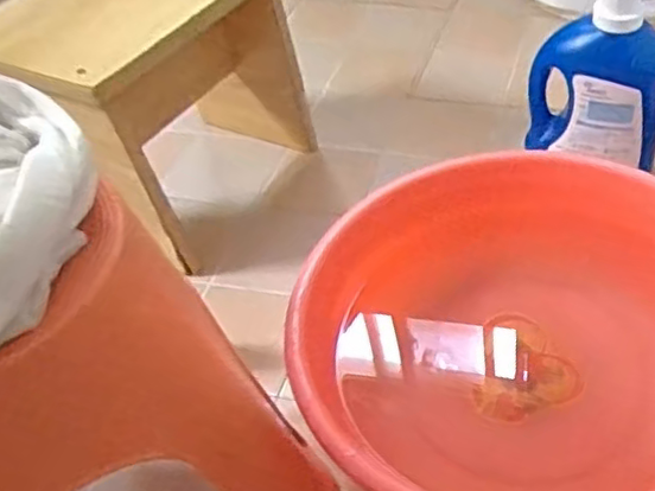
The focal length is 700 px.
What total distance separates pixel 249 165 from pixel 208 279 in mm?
289

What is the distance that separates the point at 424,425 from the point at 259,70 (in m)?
0.567

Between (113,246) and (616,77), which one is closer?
(113,246)

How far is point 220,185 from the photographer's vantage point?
1.193 metres

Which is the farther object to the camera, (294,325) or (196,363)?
(294,325)

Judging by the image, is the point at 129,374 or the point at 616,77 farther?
the point at 616,77

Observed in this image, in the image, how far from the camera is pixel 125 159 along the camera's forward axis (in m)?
0.865

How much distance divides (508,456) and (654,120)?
51.1cm

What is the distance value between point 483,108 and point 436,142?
0.132m

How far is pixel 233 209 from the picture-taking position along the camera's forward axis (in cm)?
99.2

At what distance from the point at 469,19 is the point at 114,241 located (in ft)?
3.310

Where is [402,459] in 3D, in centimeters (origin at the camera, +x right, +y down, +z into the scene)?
(7.1, 20.6, 65.5)

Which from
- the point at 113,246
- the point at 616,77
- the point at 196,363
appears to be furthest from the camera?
the point at 616,77

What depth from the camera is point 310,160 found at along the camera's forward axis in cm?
110.4

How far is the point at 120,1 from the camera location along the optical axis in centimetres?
93.6

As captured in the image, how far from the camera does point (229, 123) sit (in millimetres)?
1256

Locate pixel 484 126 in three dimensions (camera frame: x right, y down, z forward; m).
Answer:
(0.266, -0.195, 1.181)

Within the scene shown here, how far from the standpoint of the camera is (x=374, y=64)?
134.3 cm

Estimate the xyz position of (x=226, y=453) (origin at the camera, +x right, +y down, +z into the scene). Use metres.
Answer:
(-0.089, 0.192, 0.656)

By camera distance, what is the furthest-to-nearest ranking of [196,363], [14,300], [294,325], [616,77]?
[616,77] → [294,325] → [196,363] → [14,300]

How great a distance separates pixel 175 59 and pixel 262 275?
0.279 metres

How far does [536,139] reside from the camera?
0.997 metres

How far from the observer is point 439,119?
1.209m
